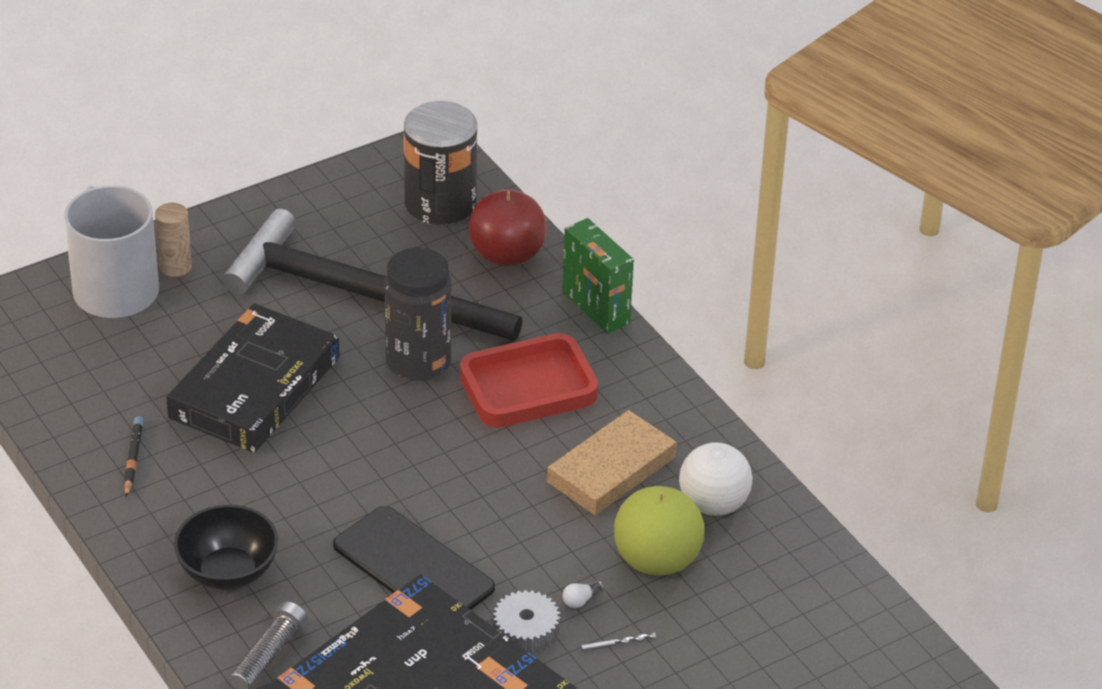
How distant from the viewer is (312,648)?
8.533ft

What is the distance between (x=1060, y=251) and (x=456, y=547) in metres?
1.643

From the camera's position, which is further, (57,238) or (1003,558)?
(57,238)

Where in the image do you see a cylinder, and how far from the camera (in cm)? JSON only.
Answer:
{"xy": [173, 239], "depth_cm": 293.3}

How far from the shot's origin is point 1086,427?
384.1 cm

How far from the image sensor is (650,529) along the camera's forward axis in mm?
2627

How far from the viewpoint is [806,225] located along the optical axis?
413.2 cm

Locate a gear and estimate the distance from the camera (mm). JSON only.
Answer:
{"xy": [528, 620], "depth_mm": 2605}

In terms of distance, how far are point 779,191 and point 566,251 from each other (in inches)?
33.20

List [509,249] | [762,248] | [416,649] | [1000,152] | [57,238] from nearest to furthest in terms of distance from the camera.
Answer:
[416,649], [509,249], [1000,152], [762,248], [57,238]

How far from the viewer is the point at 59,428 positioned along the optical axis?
279.9 cm

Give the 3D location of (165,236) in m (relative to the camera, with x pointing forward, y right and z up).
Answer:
(2.931, -0.380, 0.107)

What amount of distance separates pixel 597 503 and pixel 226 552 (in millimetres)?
340

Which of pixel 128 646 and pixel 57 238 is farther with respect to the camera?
pixel 57 238

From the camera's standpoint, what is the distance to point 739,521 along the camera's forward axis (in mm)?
2729

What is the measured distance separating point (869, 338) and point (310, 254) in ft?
3.952

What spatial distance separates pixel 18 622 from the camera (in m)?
3.545

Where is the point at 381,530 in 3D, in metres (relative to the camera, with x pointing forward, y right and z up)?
(2.698, -0.154, -0.169)

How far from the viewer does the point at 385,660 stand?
8.252 feet
